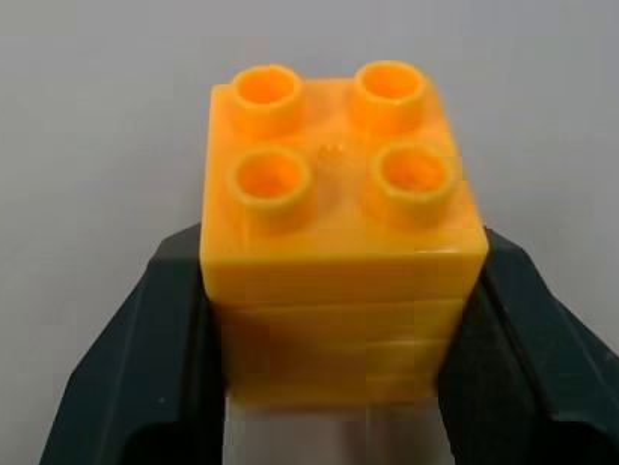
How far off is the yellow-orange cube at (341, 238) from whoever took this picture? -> 6.8 centimeters
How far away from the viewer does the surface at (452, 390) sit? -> 8.0 centimeters
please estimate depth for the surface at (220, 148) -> 7.7 centimeters
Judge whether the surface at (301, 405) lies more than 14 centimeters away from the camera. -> no
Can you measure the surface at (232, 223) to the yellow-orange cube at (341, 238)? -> 1.3 centimeters
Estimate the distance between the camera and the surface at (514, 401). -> 6.4 centimeters
